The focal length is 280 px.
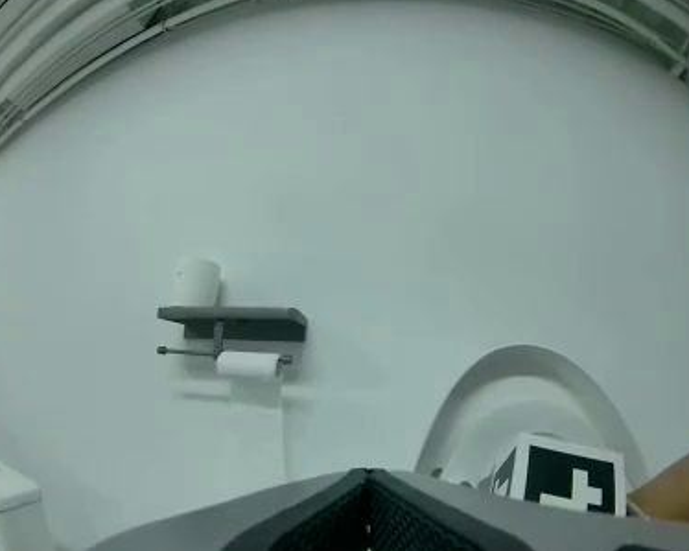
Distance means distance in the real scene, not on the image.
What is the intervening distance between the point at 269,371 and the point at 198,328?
9.59 inches

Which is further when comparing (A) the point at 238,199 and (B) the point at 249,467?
(A) the point at 238,199

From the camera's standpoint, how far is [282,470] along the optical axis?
401 millimetres

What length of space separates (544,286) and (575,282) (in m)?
0.087

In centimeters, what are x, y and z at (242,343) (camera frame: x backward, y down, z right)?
(-54.0, 13.4, -21.1)

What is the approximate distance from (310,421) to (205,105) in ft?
3.250

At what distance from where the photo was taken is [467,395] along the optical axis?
332 millimetres

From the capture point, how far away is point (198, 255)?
24.79 inches

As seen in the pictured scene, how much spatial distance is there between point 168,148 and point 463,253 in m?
0.892

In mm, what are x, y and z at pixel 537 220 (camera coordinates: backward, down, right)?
(-568, -145, 436)

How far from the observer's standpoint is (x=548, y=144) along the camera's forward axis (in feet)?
2.116

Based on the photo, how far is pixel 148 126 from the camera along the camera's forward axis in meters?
0.856

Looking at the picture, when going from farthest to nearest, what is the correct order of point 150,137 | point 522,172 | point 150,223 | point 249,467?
point 150,137
point 150,223
point 522,172
point 249,467

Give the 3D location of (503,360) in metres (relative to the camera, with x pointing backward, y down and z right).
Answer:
(-0.339, 0.111, 0.224)

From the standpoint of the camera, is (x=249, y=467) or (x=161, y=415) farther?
(x=161, y=415)

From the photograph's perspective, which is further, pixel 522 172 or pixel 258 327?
pixel 522 172

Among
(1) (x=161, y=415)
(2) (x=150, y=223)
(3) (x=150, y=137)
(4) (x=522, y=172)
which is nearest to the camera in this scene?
(1) (x=161, y=415)

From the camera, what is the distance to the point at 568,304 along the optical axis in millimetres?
493

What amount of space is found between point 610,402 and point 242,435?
1.976 feet

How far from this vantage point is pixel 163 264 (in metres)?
0.638

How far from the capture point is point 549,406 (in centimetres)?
31.4

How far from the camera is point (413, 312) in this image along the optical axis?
52.4cm

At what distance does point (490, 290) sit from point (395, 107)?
549 mm
